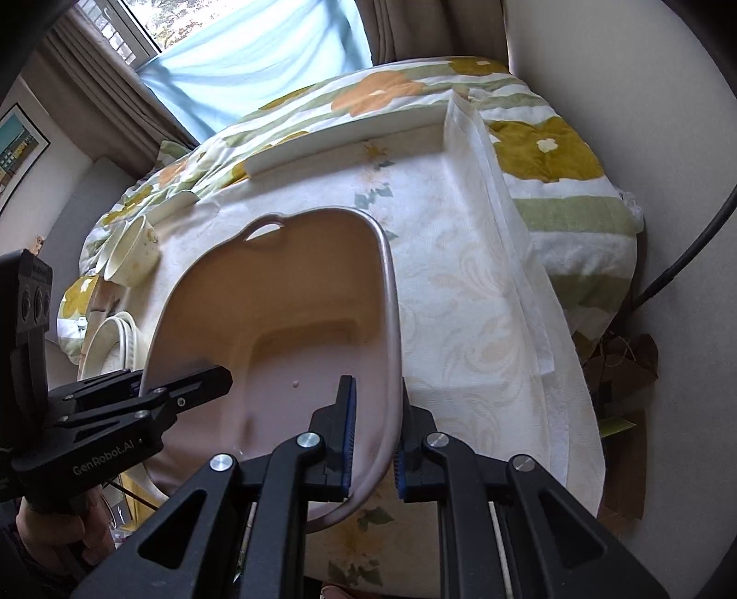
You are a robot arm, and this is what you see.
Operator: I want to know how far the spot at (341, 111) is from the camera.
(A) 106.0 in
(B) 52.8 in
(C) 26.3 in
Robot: C
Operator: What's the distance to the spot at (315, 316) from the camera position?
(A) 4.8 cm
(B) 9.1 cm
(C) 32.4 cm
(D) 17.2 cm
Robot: D
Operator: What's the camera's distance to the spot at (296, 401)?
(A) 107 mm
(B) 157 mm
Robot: B
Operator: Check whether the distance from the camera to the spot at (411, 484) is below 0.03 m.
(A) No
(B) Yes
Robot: A
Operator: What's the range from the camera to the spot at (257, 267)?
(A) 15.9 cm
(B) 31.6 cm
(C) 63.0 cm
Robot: A
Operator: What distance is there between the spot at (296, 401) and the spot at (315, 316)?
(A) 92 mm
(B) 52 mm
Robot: B
